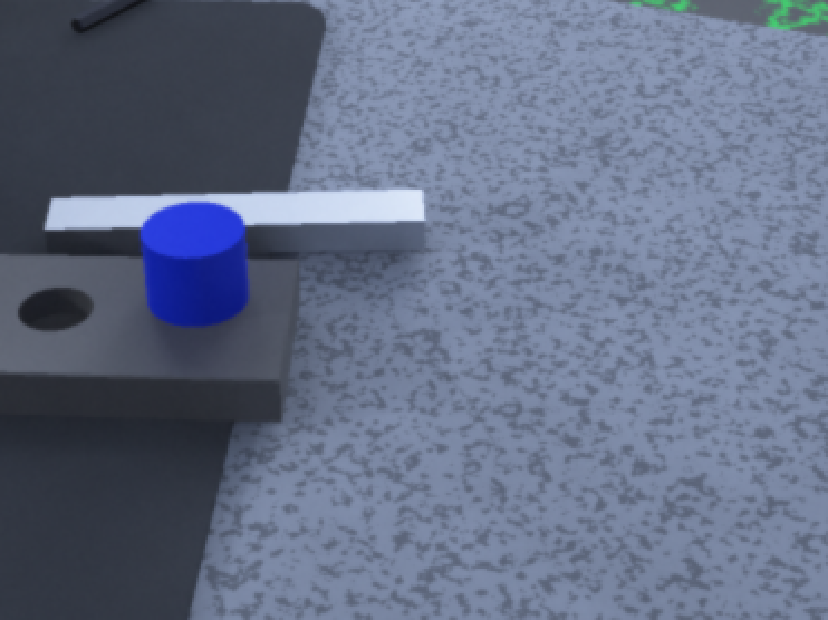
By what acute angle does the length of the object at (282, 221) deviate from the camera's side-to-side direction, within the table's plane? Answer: 2°
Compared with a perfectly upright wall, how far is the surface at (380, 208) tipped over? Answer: 90°
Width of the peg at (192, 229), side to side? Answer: 2.6 cm
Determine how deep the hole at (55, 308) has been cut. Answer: 0.8 cm
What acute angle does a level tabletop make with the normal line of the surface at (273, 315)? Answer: 90°
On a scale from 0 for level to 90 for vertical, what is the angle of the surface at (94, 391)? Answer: 90°
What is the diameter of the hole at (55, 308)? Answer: 2.0 cm
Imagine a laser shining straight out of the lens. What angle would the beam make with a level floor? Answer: 35°
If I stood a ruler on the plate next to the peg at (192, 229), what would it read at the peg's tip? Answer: 2.1 cm
